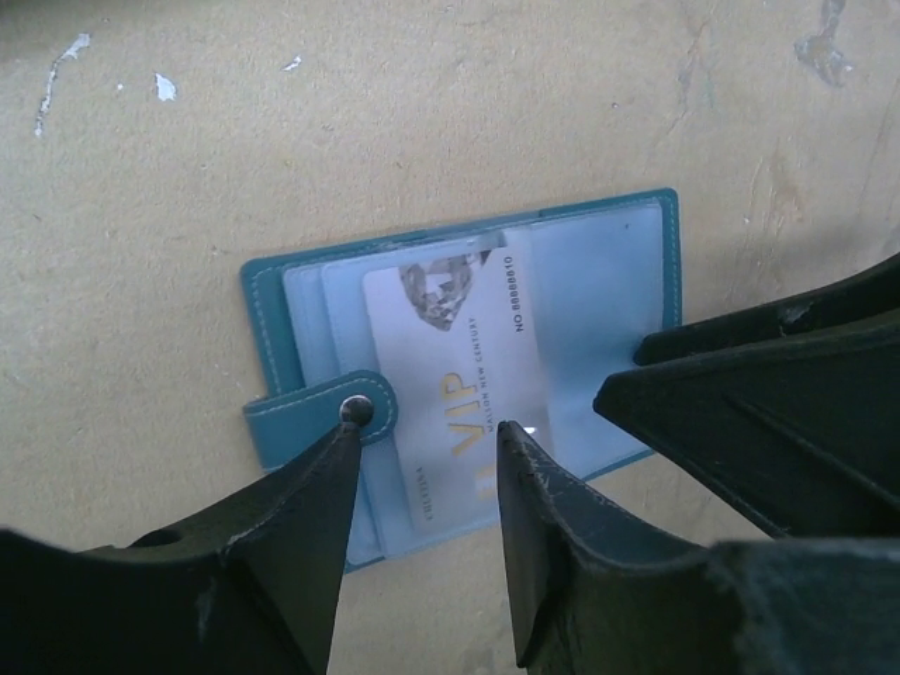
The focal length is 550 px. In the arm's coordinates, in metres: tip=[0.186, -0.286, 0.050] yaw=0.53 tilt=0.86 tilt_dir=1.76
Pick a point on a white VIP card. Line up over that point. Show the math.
White VIP card: at (452, 319)
Where the gripper would land: (399, 418)
Gap right in the image ≈ 0.018 m
Gap up in the image ≈ 0.031 m
Image right, in the arm's axes = (cos(yaw), sin(yaw)) = (cos(0.53), sin(0.53)) = (0.863, 0.506)
Image up, in the arm's axes = (-sin(yaw), cos(yaw)) = (-0.506, 0.863)
Move = gap right × image right + gap up × image up = 0.018 × (0.863, 0.506) + 0.031 × (-0.506, 0.863) = (0.000, 0.036) m
New position = tip + move = (0.186, -0.286) + (0.000, 0.036) = (0.186, -0.250) m
Distance to move = √(0.000² + 0.036²) = 0.036 m
Lined up before the move (within 0.02 m)? 0.036 ≥ 0.02, so no
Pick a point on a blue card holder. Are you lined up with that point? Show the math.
Blue card holder: at (601, 260)
Where the gripper would land: (399, 418)
Gap right in the image ≈ 0.077 m
Gap up in the image ≈ 0.054 m
Image right, in the arm's axes = (cos(yaw), sin(yaw)) = (cos(0.53), sin(0.53)) = (0.863, 0.506)
Image up, in the arm's axes = (-sin(yaw), cos(yaw)) = (-0.506, 0.863)
Move = gap right × image right + gap up × image up = 0.077 × (0.863, 0.506) + 0.054 × (-0.506, 0.863) = (0.039, 0.086) m
New position = tip + move = (0.186, -0.286) + (0.039, 0.086) = (0.225, -0.200) m
Distance to move = √(0.039² + 0.086²) = 0.094 m
Lined up (within 0.02 m)? 0.094 ≥ 0.02, so no
